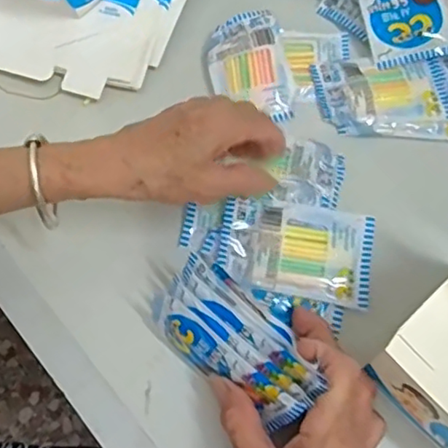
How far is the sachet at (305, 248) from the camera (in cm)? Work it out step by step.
Edges: (220, 237), (371, 264)
Physical span ≈ 10.6 cm
Span in the image = √((371 - 220)² + (264 - 237)²) = 153 px
Focal length ≈ 580 px
Depth = focal length · physical span / span in the image = 580 · 10.6 / 153 = 40.2 cm
